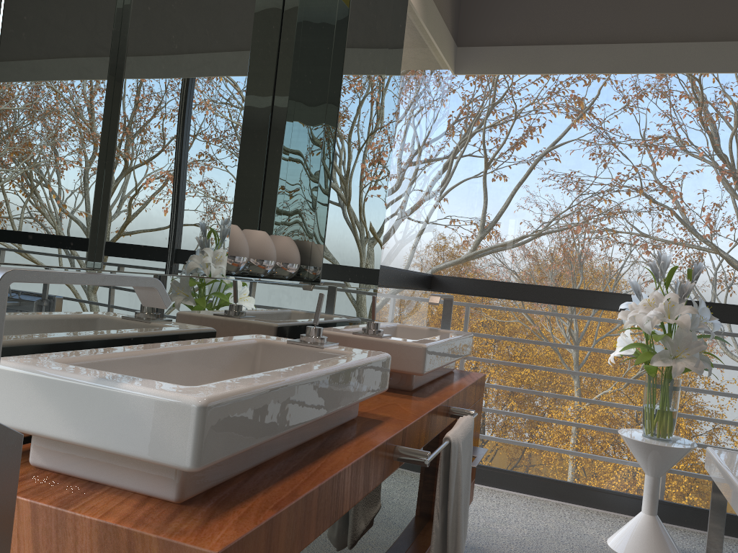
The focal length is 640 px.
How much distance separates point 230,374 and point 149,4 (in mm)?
733

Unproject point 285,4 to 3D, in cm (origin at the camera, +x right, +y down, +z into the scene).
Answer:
(-27, -87, 208)

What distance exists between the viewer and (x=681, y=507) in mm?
3061

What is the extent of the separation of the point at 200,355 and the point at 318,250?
0.81 metres

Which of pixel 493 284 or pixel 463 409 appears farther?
pixel 493 284

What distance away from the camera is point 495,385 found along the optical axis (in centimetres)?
738

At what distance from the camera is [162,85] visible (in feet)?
3.95

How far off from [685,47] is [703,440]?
8.79 ft

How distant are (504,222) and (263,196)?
12.7ft

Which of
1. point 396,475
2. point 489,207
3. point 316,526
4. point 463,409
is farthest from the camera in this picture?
point 489,207

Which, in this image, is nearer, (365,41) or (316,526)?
(316,526)

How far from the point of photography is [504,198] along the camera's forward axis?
569cm

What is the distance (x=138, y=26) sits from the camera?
113 centimetres

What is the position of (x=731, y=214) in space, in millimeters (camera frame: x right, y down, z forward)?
(2610, -402, 4596)

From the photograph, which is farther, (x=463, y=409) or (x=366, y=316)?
(x=366, y=316)

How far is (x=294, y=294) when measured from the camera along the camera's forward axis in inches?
73.4

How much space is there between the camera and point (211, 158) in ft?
4.51

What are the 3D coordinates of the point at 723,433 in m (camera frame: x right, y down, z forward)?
(2.38, 1.10, 4.30)

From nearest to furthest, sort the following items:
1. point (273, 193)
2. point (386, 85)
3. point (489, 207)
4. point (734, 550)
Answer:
1. point (273, 193)
2. point (386, 85)
3. point (734, 550)
4. point (489, 207)

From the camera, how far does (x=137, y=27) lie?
1.12m

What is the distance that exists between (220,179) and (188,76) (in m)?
0.23

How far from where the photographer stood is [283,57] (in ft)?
6.80

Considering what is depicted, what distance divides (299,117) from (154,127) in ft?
2.93
